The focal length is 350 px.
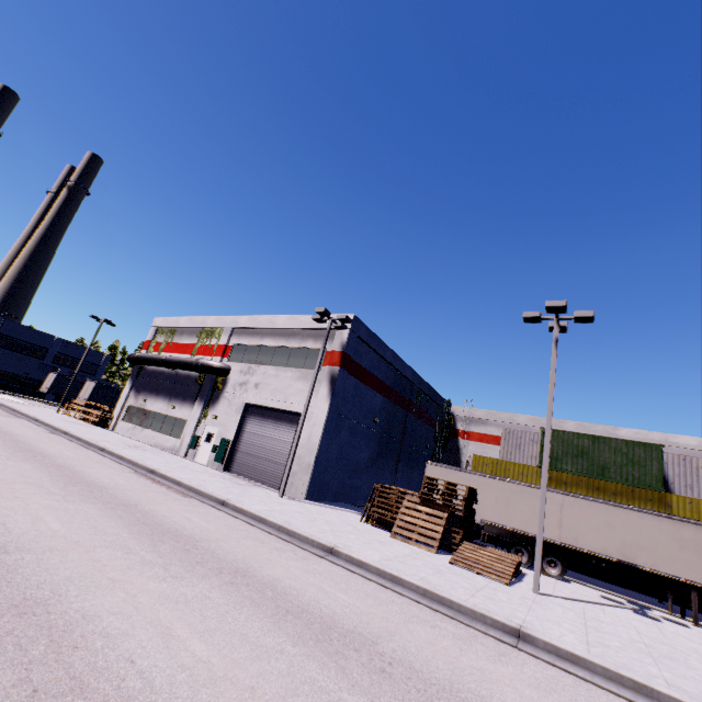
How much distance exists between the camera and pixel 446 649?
636 cm

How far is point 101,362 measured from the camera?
6494 cm

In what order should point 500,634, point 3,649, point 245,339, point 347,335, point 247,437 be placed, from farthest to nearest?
point 245,339
point 247,437
point 347,335
point 500,634
point 3,649

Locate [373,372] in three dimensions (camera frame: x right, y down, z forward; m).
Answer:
(1.57, 1.49, 24.45)

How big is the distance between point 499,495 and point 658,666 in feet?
41.9

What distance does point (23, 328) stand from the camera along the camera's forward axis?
55.7 metres

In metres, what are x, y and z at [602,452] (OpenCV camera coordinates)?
(15.79, 6.36, 22.02)

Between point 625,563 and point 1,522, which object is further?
point 625,563

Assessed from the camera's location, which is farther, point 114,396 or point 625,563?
point 114,396

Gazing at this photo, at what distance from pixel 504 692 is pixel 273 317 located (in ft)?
74.5

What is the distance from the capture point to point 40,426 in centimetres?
2255

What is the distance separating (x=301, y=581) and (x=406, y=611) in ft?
7.83

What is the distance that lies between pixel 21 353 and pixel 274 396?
57.7 metres

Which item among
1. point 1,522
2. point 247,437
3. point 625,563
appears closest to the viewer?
point 1,522

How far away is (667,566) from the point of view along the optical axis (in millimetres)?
15766

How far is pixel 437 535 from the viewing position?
45.0 feet

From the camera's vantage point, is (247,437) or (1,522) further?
(247,437)

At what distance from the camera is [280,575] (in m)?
7.86

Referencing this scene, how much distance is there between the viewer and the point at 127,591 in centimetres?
552

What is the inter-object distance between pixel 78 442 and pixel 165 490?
10.1m

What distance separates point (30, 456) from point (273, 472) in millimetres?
11138

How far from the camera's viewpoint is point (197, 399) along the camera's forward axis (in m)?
26.1

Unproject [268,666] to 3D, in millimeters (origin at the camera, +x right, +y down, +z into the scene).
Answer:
(-1083, 4124, 4590)
